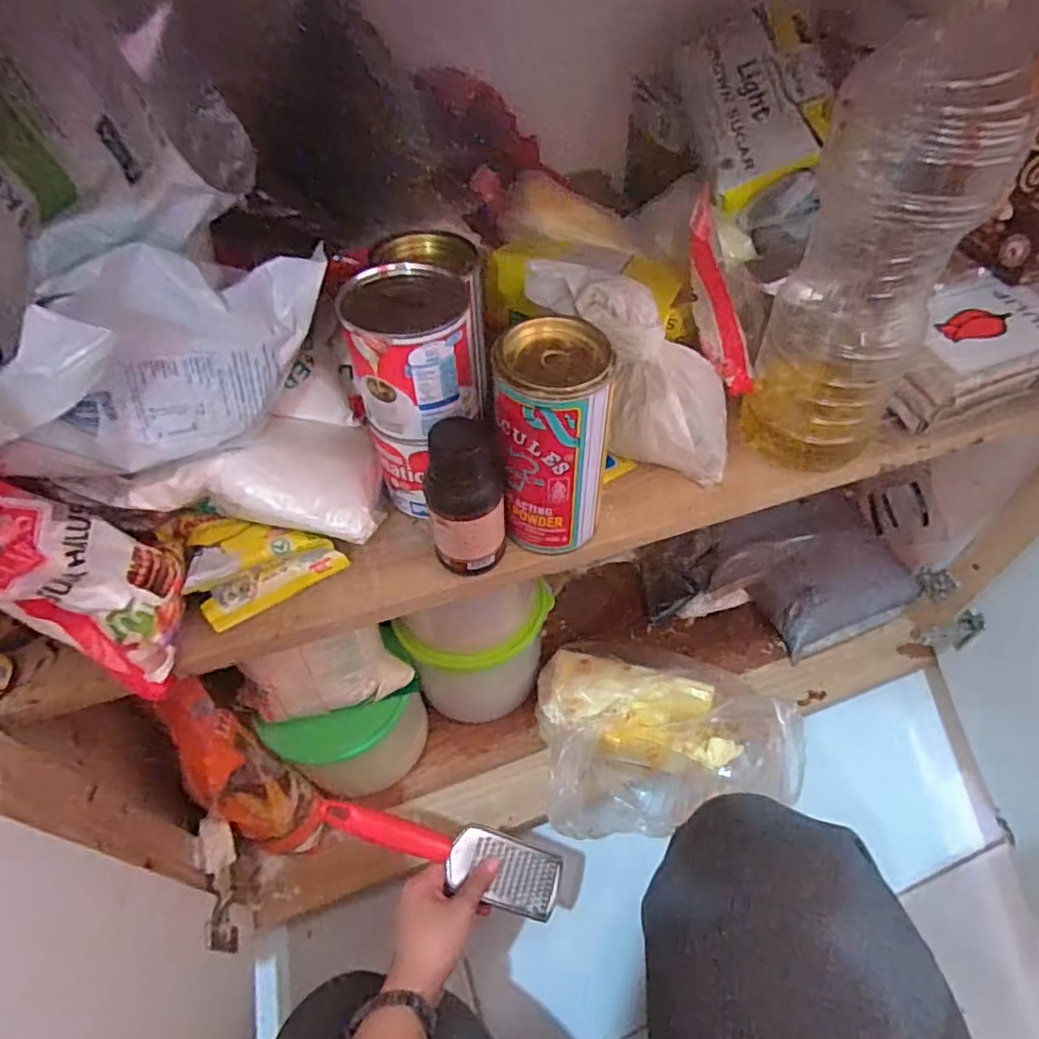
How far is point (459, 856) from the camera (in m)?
0.538
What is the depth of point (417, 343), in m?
0.349
